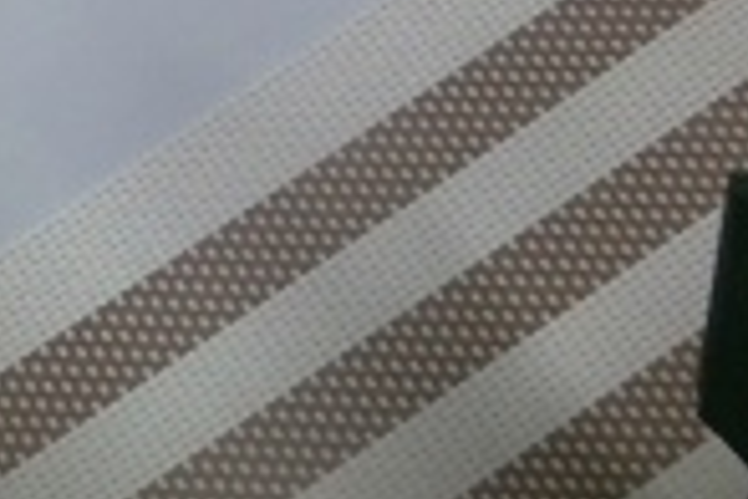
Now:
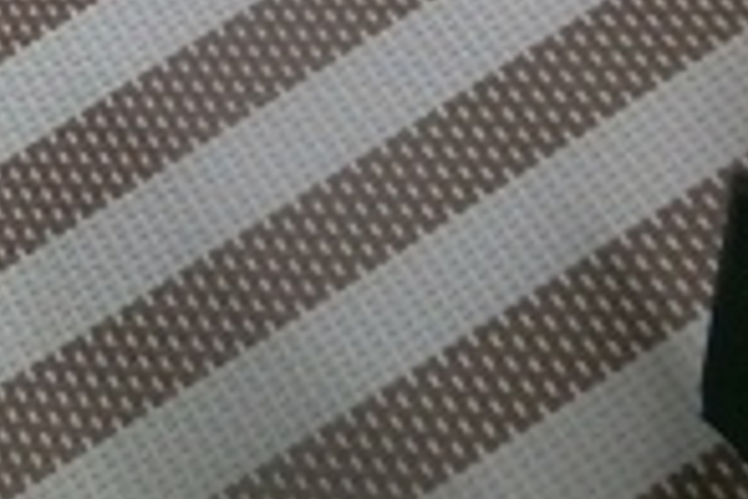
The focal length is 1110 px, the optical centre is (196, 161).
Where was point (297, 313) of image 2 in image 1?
out of view
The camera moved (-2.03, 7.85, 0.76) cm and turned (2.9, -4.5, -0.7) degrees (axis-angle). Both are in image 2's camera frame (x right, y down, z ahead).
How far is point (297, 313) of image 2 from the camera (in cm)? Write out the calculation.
Same point in image 1: out of view, so can't triangulate
Estimated depth ≈ 12.3 cm
